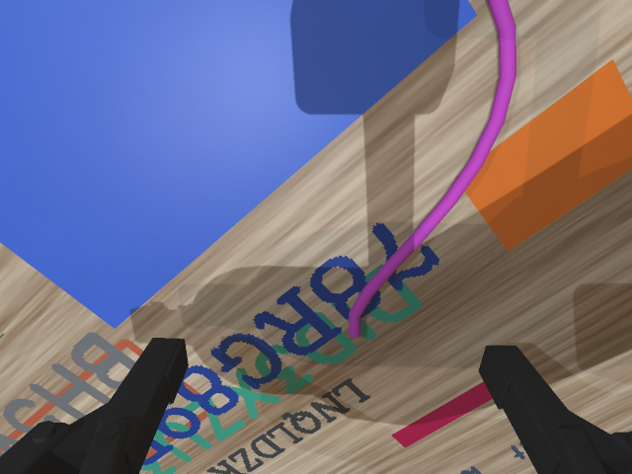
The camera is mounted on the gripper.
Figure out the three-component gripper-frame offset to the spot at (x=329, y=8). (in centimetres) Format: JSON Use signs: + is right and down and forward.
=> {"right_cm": 0, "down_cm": -10, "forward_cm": 2}
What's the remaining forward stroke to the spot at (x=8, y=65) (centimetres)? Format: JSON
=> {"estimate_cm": 2}
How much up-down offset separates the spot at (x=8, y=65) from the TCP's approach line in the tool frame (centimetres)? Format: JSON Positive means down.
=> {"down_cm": -9}
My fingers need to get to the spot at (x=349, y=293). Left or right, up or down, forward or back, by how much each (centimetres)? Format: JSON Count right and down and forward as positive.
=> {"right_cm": 1, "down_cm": -1, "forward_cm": 2}
